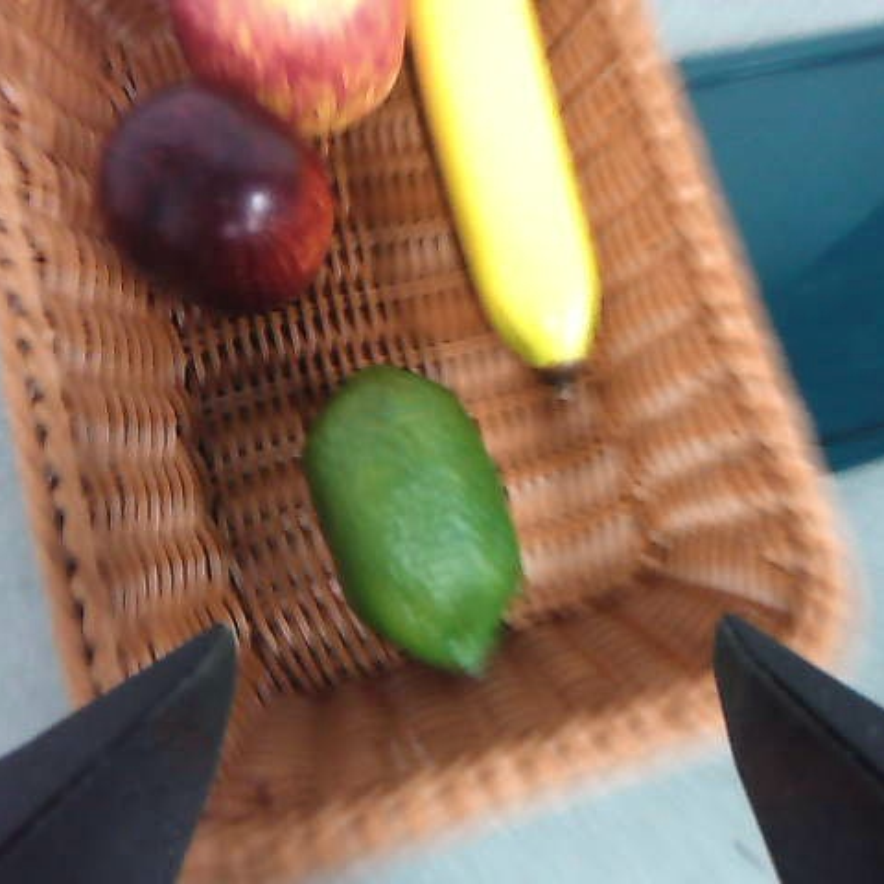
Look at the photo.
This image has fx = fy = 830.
Question: A vertical line starts at the photo's centre and slides sideways. To reach a side edge without ever crossing the red apple at (290, 45), which way should it slide, left or right?
Answer: right

Question: Looking at a see-through print of this image from the printed side, is the banana at (501, 185) to the right or left of the dark red-purple fruit at (216, 194)?
Answer: right

Question: For the banana at (501, 185) to have a smaller x coordinate than the red apple at (290, 45), which way must the x-axis increase across the image: left or right?
Answer: left

Question: Scanning this photo from bottom to top, which of the avocado at (413, 522) or the banana at (501, 185) do you reach last?
Answer: the banana

Question: In the image, which direction should the dark red-purple fruit at (216, 194) be nudged to increase its distance from the avocado at (413, 522), right or left?
Answer: left

